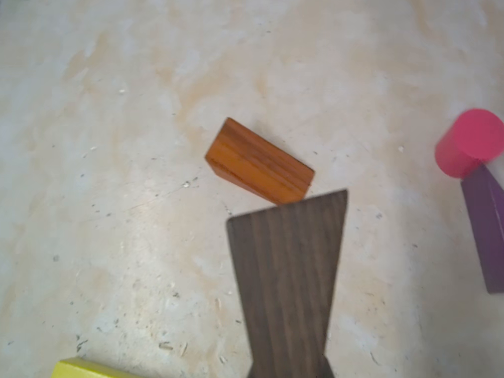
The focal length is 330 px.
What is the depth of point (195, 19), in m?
0.267
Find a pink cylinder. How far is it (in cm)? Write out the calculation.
Position in the image: (473, 142)
Endpoints: (451, 125), (488, 161)
Apparent span = √((488 − 451)² + (161 − 125)²) = 52 px
True span ≈ 2.7 cm
Distance from the camera = focal length × true span / apparent span = 330 × 2.7 / 52 = 17.1 cm
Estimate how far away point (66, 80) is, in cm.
25.5
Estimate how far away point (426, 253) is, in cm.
19.9
